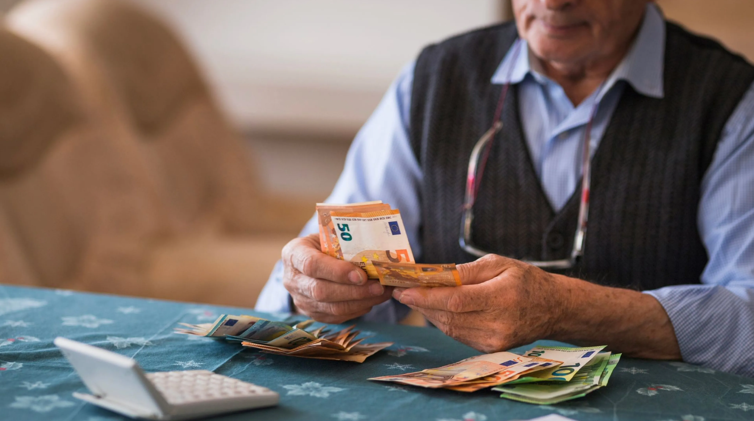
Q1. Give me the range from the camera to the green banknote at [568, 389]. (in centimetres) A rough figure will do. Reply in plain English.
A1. Relative to the camera, the green banknote at [568, 389] sits at a depth of 98 cm.

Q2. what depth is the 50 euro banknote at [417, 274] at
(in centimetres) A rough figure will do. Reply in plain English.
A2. Looking through the camera, the 50 euro banknote at [417, 274] is about 104 cm away.

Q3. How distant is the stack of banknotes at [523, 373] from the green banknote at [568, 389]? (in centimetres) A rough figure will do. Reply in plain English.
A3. Measured in 3D, the distance from the green banknote at [568, 389] to the stack of banknotes at [523, 373] is 4 cm.

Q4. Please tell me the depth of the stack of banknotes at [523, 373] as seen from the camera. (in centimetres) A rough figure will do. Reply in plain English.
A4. From the lens, the stack of banknotes at [523, 373] is about 100 cm away.

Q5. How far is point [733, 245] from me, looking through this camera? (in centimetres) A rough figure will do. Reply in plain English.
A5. Point [733, 245] is at a depth of 130 cm.

